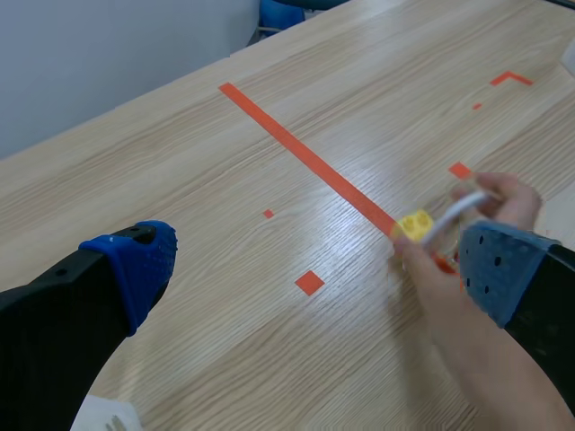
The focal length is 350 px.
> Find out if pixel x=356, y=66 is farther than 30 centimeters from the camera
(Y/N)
Y
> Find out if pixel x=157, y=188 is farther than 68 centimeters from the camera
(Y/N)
N
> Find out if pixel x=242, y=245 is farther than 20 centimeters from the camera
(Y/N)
Y
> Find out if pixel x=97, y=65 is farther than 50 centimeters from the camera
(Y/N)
Y
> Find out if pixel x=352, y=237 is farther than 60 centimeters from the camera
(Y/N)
N
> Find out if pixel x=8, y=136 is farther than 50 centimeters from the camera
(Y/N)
Y
